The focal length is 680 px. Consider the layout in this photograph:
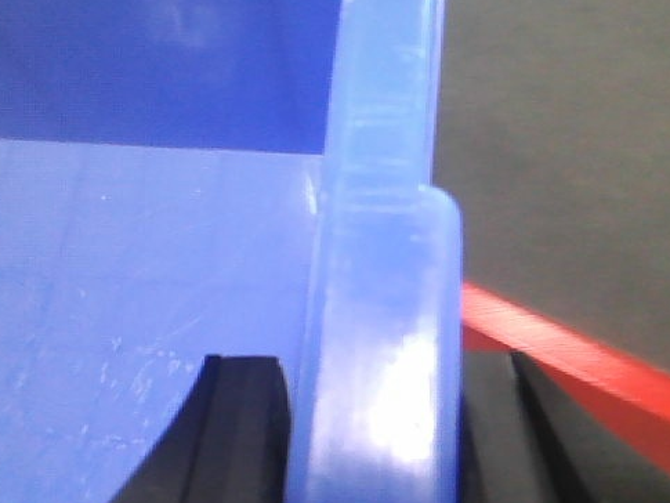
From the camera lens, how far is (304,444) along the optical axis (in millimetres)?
88

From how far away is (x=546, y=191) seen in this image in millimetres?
561

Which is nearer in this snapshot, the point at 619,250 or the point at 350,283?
the point at 350,283

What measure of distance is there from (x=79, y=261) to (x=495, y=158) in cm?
38.3

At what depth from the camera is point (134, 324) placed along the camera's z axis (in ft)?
0.92

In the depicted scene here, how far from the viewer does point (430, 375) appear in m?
0.09

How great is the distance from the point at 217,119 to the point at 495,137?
363 mm

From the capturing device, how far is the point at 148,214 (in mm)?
297

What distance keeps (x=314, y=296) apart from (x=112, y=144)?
0.23 metres

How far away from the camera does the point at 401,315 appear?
9.5 centimetres

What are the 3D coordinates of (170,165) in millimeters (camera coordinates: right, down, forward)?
(-73, -38, 303)

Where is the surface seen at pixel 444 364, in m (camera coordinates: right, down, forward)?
(0.015, 0.015, 0.093)

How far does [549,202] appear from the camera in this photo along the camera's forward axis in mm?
555

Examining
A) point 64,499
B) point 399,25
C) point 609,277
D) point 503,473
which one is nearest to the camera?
point 503,473

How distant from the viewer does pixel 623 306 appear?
0.51m

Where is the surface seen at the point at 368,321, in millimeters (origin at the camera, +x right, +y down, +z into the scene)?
(5, 10, 94)

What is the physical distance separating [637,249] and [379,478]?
503 millimetres

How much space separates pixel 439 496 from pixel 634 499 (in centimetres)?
2.3

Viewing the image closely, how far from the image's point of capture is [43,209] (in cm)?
30.5

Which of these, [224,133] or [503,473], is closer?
[503,473]

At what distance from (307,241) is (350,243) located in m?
0.20

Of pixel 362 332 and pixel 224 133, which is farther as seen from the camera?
pixel 224 133

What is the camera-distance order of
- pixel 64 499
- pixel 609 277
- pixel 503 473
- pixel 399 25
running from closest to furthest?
pixel 503 473 < pixel 399 25 < pixel 64 499 < pixel 609 277
